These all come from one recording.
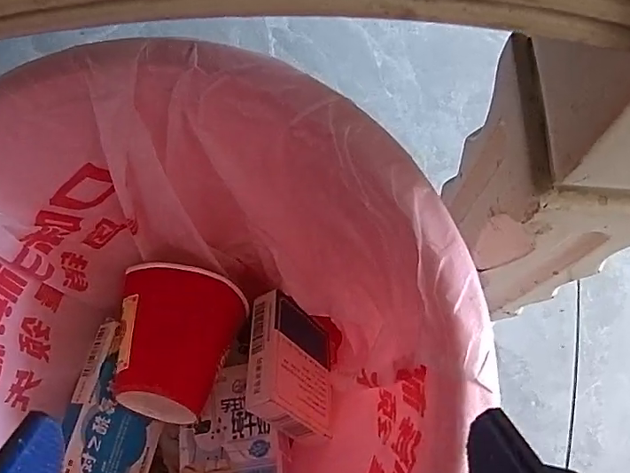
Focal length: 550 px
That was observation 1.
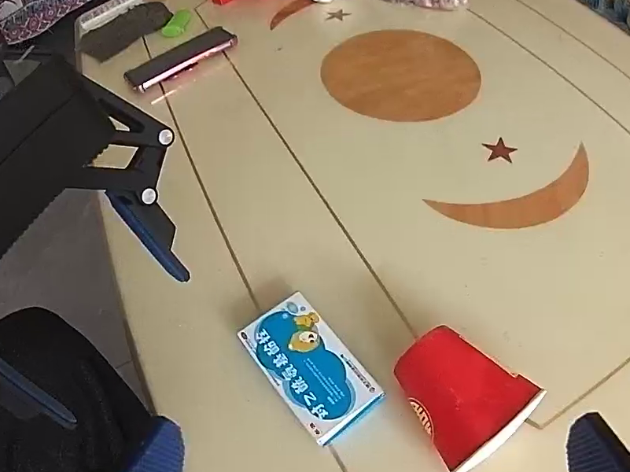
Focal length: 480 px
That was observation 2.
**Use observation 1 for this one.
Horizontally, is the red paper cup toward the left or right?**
Left.

